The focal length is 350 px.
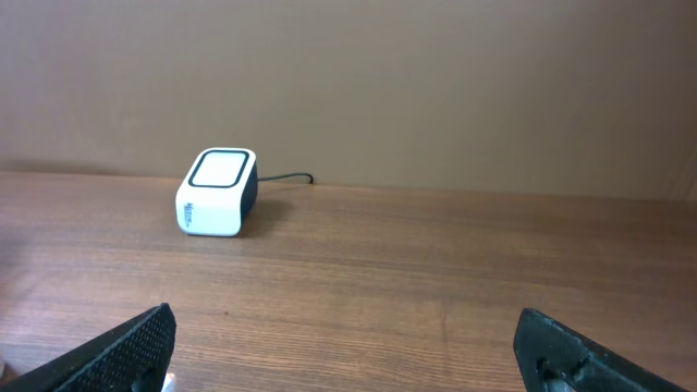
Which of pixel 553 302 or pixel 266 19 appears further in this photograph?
pixel 266 19

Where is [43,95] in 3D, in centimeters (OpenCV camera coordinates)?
(-53.8, -17.7, 62.3)

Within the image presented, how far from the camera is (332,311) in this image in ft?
1.164

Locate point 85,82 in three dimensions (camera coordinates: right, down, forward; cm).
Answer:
(-44.9, -19.4, 60.4)

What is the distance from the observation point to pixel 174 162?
2.155 ft

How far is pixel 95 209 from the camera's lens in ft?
1.811

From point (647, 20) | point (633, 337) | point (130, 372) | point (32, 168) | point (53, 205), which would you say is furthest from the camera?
point (32, 168)

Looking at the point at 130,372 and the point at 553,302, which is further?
the point at 553,302

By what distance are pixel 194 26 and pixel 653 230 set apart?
0.747 meters

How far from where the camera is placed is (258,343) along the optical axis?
1.041 feet

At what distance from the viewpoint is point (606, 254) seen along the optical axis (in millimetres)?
447

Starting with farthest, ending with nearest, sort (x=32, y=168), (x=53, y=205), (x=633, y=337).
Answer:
(x=32, y=168), (x=53, y=205), (x=633, y=337)

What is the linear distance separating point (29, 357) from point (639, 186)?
830 mm

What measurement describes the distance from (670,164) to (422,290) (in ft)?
1.637

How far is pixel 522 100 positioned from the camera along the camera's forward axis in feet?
1.788

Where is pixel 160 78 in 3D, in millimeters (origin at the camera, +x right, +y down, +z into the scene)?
(-309, -194, 588)

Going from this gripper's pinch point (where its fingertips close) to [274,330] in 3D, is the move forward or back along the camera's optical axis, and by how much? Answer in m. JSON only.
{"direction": "forward", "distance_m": 0.237}

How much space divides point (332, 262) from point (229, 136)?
32.8 centimetres

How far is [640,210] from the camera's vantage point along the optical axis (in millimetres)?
557

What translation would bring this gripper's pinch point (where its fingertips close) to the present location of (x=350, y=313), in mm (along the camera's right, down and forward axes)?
(5, 84, 258)

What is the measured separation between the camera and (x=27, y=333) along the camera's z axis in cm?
32.7

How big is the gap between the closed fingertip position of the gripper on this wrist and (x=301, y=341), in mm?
249

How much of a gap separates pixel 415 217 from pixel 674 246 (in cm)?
34.0

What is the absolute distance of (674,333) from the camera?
0.330 metres

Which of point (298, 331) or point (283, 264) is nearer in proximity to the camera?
point (298, 331)

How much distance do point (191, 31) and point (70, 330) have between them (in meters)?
0.442

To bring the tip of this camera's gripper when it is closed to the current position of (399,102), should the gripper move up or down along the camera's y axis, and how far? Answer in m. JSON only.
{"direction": "up", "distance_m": 0.182}
